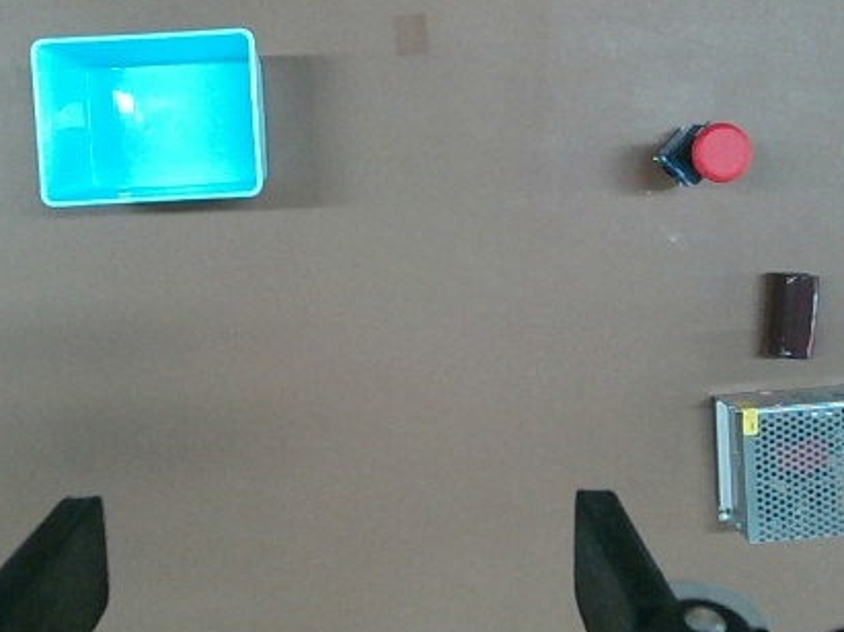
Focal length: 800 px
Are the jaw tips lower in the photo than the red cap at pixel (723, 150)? yes
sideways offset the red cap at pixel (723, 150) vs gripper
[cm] 22.3 centimeters right
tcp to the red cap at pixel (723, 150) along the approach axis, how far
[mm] roughly 358 millimeters
